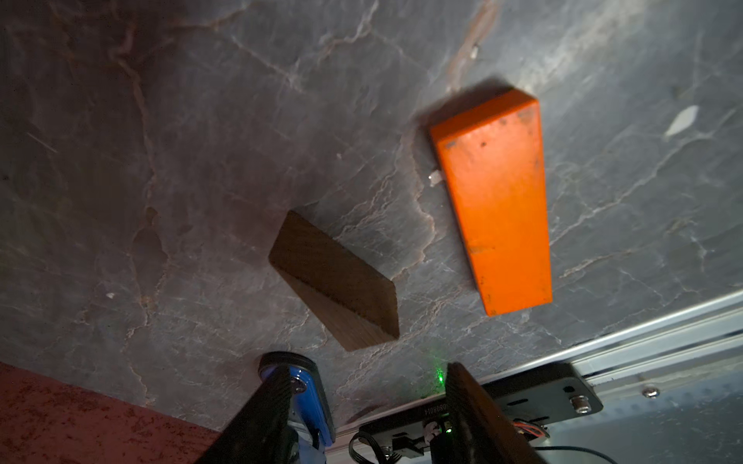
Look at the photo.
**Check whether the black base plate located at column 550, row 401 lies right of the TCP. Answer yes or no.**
Yes.

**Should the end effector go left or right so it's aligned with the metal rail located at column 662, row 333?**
For the metal rail located at column 662, row 333, it's right.

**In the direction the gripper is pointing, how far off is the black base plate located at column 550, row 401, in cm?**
Roughly 5.8 cm ahead of the tips.

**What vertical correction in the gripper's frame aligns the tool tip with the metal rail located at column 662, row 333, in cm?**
It's 3.3 cm down in the gripper's frame.

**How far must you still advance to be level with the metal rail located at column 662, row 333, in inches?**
1.9 in or so.

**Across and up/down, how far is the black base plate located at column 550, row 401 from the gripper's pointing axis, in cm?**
Move 13.7 cm right and 10.9 cm down.

